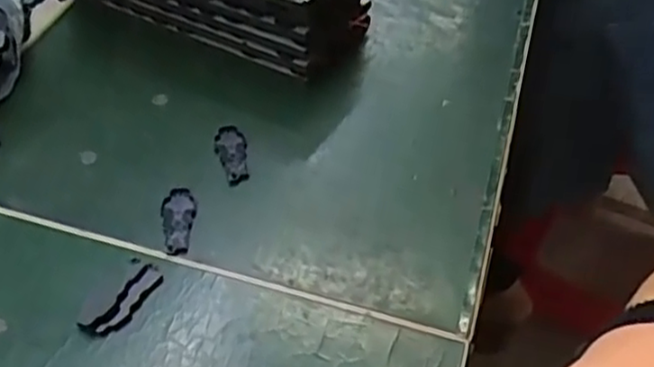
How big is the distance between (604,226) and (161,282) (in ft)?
3.83

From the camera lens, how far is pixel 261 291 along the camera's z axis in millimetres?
313

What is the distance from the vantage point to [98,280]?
0.31 m

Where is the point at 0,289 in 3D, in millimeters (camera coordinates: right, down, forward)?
(-147, 48, 312)

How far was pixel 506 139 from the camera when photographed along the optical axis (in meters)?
0.38

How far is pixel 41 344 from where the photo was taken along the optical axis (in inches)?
11.53

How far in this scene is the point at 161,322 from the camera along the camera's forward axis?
0.30 m

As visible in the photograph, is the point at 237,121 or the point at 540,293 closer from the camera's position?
the point at 237,121

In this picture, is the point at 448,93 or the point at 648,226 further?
the point at 648,226

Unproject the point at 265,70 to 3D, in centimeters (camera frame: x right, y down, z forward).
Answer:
(-3.7, -6.8, 41.9)

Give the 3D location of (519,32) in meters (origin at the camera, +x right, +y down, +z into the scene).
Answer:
(0.123, -0.097, 0.454)

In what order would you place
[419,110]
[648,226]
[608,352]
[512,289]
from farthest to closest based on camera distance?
[648,226] > [512,289] > [419,110] > [608,352]

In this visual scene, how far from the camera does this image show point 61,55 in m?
0.44

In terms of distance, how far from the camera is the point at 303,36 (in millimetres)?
390

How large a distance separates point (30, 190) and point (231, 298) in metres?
0.13

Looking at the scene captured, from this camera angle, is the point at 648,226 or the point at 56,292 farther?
the point at 648,226

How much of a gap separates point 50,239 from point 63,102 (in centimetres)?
10.6

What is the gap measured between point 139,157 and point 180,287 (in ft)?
0.30

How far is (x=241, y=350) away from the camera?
292mm

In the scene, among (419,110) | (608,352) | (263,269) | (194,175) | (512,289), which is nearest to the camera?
(608,352)

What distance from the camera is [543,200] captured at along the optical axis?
3.215 ft

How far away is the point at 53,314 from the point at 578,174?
2.528 ft

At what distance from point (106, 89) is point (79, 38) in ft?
0.22
